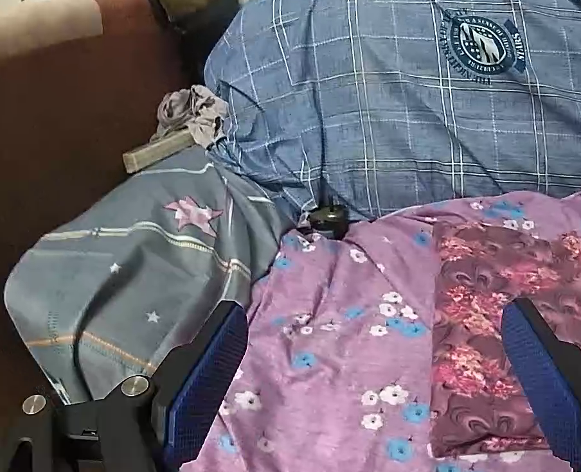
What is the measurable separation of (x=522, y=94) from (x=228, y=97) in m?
0.610

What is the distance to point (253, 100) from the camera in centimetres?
77.5

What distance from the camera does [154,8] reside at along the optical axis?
0.760m

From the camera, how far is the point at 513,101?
23.40 inches

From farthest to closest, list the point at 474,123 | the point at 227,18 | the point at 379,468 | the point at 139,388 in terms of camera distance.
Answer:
1. the point at 227,18
2. the point at 474,123
3. the point at 379,468
4. the point at 139,388

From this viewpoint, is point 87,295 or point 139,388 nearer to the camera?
point 139,388

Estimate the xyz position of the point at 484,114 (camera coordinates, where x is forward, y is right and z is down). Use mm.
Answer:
(619, 341, -215)

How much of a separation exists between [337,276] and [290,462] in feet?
0.915

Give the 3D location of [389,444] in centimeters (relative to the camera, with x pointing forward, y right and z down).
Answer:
(33.2, 8.4, 20.1)

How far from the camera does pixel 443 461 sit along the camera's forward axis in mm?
298

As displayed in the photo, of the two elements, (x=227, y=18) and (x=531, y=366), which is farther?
(x=227, y=18)

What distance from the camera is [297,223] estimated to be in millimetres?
696

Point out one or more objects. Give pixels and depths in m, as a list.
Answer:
- purple flowered sheet (343,376): 0.408 m

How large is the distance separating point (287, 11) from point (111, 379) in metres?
0.730

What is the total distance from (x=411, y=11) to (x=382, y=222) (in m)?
0.404

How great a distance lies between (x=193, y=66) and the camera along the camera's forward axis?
2.953 feet

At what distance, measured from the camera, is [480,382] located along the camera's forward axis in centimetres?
32.8

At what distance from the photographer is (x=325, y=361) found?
427 mm
